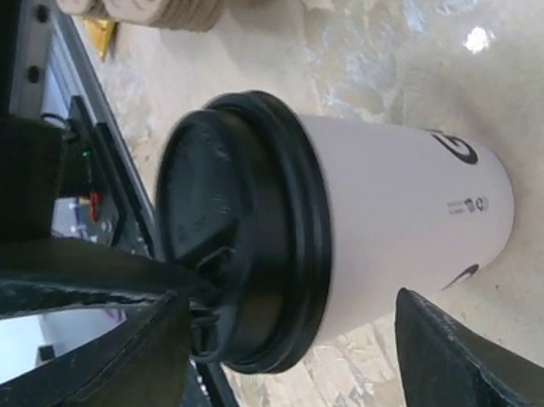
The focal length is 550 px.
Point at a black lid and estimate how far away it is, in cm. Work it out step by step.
Location: (240, 189)
Endpoints: (232, 95), (255, 372)
Size in the image = sqrt((255 - 232)**2 + (372 - 95)**2) = 278 px
True size ~ 8.2 cm
Depth = focal length * true size / size in the image = 550 * 8.2 / 278 = 16.2 cm
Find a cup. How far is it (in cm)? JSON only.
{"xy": [310, 217], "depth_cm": 14.2}
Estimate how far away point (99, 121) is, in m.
0.615
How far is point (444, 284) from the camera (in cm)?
19.5
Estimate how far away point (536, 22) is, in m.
0.199
